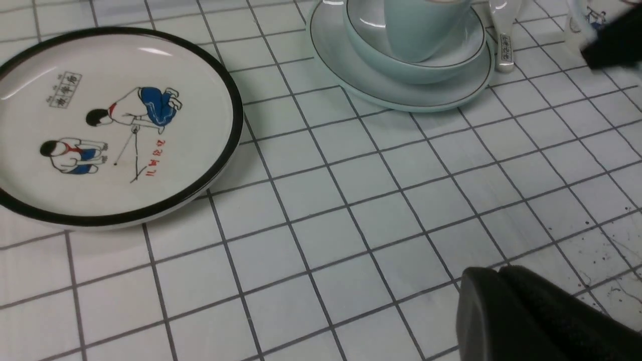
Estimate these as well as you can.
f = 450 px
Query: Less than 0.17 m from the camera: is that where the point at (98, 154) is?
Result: No.
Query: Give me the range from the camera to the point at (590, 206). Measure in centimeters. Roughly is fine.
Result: 38 cm.
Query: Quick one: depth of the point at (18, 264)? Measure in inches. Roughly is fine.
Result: 11 in.
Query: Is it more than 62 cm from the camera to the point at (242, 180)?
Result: No.
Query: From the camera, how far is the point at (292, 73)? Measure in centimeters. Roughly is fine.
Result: 42 cm.
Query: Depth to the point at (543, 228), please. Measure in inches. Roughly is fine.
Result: 14 in.
